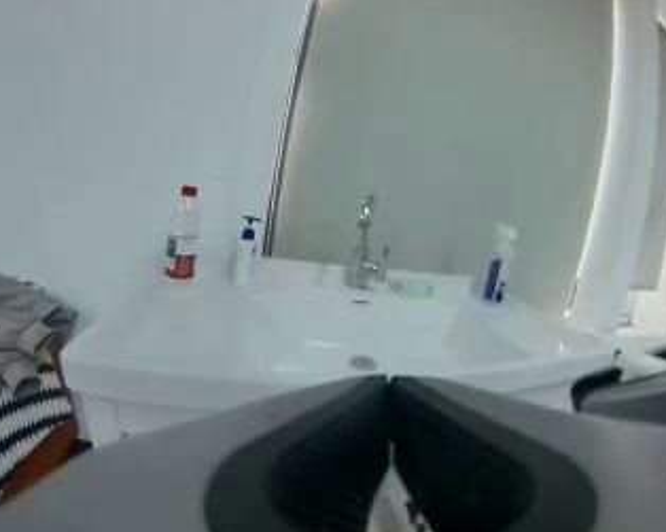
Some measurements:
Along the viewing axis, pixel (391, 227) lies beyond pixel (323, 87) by 16.7 cm.
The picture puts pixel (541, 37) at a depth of 96.9 cm.
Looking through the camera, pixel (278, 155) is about 94.4 cm away.
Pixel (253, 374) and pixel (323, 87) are 86.5 cm apart.
